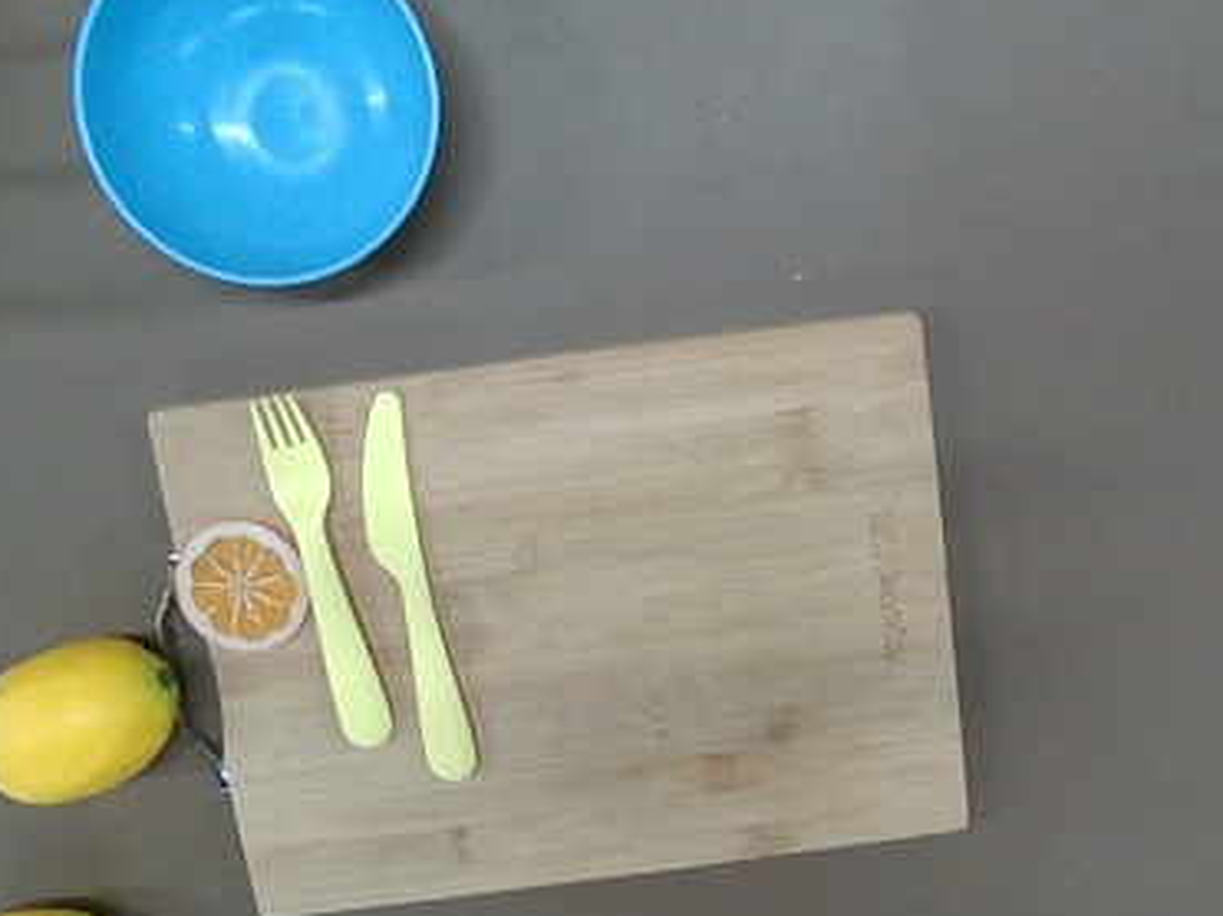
[request] Compare the true physical dimensions of the orange @ 242,591 and the cutting board @ 680,538. Which is smaller?
Options: the cutting board | the orange
[reply] the orange
[request] which way should the orange @ 242,591 move sideways to be horizontally centered in the image? one word please.
Options: right | left
[reply] right
[request] Direction check: does moving the orange @ 242,591 to the cutting board @ 680,538 mean going left or right in the image?
Options: right | left
[reply] right
